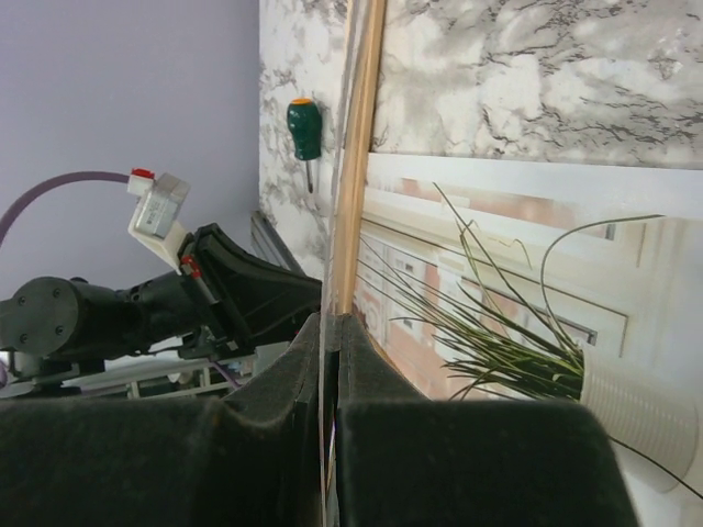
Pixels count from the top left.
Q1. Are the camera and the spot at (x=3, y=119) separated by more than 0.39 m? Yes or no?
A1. yes

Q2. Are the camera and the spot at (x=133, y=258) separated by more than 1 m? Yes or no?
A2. no

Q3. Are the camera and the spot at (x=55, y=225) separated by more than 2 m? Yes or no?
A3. no

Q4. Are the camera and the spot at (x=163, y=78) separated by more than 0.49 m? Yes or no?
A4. yes

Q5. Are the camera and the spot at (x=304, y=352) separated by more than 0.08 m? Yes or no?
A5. yes

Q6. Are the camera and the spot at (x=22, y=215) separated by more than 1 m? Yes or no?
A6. no

